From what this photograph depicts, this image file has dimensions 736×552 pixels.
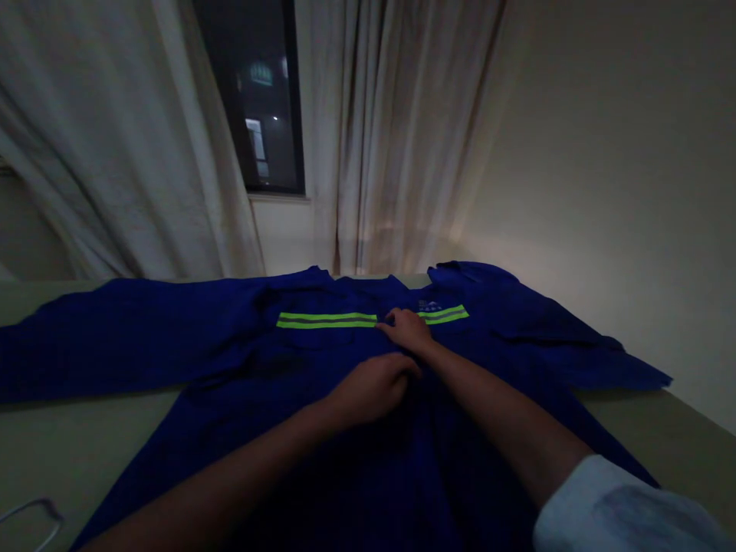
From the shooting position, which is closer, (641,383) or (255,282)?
(641,383)

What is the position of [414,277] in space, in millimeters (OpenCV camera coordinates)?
(342, 15, 1712)

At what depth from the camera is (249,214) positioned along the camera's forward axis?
51.70 inches

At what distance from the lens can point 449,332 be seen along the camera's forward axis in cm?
52.7

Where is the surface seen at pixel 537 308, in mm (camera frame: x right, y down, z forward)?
(453, 117, 578)

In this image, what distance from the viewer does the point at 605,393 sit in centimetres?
34.7

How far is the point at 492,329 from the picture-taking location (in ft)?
1.695

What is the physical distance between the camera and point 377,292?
659mm

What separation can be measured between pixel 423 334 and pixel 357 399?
20.6 cm

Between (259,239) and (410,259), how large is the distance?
93.7 centimetres

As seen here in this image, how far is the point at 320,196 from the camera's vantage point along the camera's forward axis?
4.233ft

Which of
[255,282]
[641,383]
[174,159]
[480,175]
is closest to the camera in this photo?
[641,383]

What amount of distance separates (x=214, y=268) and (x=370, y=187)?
96.9 centimetres

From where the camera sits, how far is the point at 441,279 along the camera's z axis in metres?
0.706

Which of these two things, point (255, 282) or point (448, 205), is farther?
point (448, 205)

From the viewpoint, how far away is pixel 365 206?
4.185ft

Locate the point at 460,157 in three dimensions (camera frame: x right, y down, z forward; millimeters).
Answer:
(515, -870, 1224)

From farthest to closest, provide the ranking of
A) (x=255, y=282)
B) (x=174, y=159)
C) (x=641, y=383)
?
(x=174, y=159)
(x=255, y=282)
(x=641, y=383)

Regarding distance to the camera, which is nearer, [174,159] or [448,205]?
[174,159]

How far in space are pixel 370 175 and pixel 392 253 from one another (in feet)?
2.134

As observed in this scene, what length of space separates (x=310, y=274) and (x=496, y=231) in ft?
4.084

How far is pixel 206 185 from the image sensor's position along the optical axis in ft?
3.546

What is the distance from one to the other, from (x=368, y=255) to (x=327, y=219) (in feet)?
1.329
